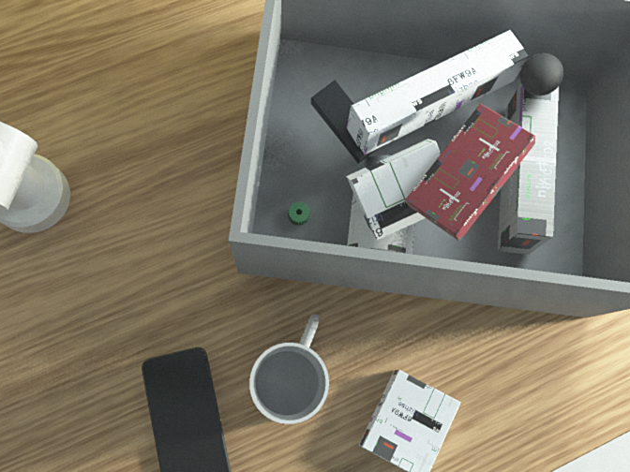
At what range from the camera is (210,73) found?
774 mm

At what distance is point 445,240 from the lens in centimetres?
74.4

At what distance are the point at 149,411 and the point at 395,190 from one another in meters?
0.342

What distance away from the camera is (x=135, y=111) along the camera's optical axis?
0.757m

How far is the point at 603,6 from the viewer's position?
2.131 feet

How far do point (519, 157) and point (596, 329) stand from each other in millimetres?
260

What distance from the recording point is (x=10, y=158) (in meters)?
0.598

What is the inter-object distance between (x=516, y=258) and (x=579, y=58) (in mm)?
243

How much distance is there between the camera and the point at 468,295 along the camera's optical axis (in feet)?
2.250

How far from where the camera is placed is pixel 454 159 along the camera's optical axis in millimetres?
612

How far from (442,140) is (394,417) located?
1.069 feet

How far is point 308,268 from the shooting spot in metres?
0.641

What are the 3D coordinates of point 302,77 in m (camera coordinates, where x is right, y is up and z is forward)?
(-0.015, 0.190, 0.777)

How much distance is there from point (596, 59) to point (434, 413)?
1.455 feet

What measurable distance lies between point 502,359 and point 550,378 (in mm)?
58

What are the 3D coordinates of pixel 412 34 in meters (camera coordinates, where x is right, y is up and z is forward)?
(0.111, 0.231, 0.742)

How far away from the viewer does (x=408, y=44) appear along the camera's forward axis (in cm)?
76.4

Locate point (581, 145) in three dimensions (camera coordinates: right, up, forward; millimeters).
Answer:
(322, 109, 781)
